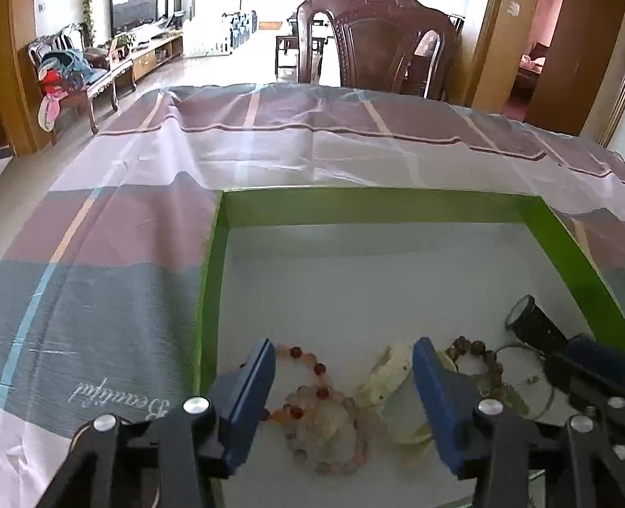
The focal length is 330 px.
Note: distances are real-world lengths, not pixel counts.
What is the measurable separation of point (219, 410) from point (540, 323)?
0.241 metres

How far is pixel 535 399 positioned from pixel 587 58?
318.1 cm

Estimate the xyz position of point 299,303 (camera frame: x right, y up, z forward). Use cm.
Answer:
(-1.0, -3.6, 23.7)

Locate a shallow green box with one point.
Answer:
(375, 202)

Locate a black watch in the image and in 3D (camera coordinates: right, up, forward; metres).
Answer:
(533, 323), at (0.168, -0.053, 0.202)

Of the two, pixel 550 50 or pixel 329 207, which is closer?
pixel 329 207

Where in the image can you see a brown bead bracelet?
[475, 349]

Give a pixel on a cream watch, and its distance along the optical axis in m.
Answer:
(396, 370), 0.166 m

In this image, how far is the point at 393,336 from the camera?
22.2 centimetres

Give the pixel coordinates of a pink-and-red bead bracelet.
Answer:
(328,428)

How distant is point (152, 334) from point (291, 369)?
107mm

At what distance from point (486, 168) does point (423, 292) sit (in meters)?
0.278

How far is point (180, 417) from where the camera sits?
0.233 ft

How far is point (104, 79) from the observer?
7.056ft

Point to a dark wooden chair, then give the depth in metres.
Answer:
[386, 49], 0.761 metres

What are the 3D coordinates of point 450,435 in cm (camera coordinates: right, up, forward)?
(3.4, -4.7, 6.8)

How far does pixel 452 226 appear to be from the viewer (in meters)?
0.256

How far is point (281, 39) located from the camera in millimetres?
2829

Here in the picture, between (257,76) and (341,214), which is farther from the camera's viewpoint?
(257,76)

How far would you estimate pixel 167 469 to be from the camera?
53mm

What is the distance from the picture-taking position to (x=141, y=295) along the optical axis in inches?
9.32

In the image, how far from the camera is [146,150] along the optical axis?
393 millimetres

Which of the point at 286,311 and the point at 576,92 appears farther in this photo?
the point at 576,92
